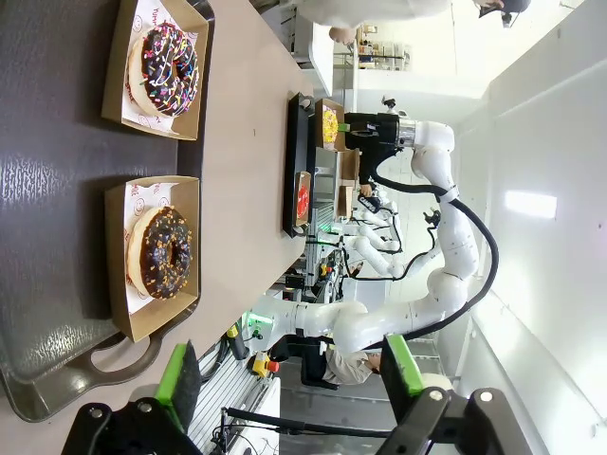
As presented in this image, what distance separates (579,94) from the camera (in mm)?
1785

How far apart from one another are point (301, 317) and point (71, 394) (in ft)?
2.95

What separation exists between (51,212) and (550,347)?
3.00m

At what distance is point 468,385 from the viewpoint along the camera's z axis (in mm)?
3653

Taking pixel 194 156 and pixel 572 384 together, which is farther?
pixel 572 384

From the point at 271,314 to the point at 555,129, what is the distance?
2690mm

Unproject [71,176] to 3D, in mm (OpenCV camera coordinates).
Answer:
(-181, -43, 223)

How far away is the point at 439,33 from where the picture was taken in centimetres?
383.8

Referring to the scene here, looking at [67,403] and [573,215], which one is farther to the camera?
[573,215]

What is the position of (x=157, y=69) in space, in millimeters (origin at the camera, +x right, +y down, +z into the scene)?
(-127, -142, 259)

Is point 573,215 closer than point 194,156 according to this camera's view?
No

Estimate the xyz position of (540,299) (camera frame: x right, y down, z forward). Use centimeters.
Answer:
(199.9, 56.6, 238.1)

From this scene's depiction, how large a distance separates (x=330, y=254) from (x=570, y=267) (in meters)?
1.97

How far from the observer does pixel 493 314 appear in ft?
10.83

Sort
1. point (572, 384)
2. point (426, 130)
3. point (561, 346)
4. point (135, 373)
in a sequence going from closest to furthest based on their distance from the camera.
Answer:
point (135, 373)
point (426, 130)
point (572, 384)
point (561, 346)

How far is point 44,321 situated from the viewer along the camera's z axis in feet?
0.66

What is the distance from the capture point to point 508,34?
133.75 inches

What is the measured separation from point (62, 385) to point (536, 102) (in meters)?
3.50

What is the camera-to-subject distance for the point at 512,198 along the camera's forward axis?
3.07m

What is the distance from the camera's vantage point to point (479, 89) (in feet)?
12.50

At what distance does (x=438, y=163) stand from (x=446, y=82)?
380.1cm

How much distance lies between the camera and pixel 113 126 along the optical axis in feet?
0.86

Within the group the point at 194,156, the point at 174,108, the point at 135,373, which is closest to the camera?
the point at 135,373
